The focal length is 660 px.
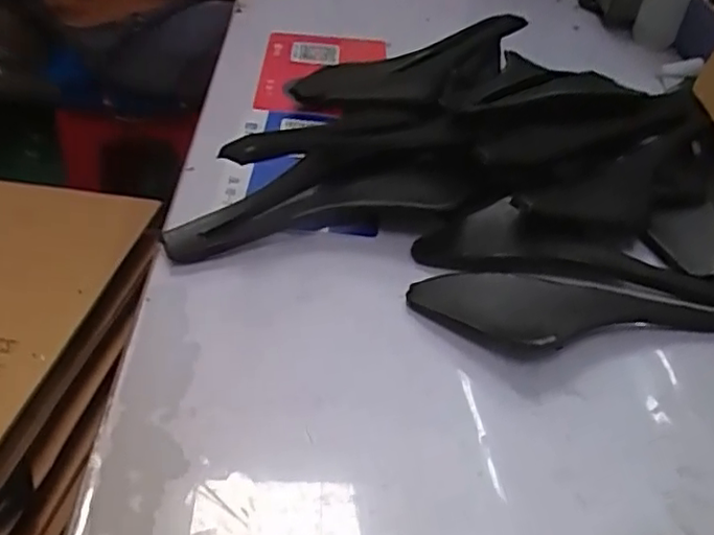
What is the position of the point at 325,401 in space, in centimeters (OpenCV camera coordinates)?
(-1.7, 7.5, 36.9)

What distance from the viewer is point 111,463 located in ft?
1.093

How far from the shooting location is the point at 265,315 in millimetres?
408

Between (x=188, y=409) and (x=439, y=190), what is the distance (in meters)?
0.218

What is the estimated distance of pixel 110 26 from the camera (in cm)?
114.2

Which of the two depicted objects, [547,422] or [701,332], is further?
[701,332]

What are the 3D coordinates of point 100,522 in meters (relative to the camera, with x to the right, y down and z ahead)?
(-0.117, 0.117, 0.307)

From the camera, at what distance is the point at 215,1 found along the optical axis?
1178mm

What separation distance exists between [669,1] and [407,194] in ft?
1.601

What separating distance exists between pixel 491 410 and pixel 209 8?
1.024 metres

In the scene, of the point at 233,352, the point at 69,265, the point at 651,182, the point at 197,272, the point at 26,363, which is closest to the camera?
the point at 233,352

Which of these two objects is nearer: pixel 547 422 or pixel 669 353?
pixel 547 422

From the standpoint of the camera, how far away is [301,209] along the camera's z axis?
451 millimetres

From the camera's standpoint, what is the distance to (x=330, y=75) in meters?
0.622

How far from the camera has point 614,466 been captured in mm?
344

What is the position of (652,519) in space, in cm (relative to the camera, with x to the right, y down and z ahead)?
(14.7, 12.6, 32.4)

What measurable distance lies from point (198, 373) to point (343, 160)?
0.183 m

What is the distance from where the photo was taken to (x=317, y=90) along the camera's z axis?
1.950 feet

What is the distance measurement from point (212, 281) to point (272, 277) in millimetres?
38

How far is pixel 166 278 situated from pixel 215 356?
0.244 ft

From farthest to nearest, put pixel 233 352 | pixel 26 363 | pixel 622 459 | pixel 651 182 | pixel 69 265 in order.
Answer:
1. pixel 69 265
2. pixel 26 363
3. pixel 651 182
4. pixel 233 352
5. pixel 622 459

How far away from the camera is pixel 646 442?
356 mm

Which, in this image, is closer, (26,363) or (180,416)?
(180,416)
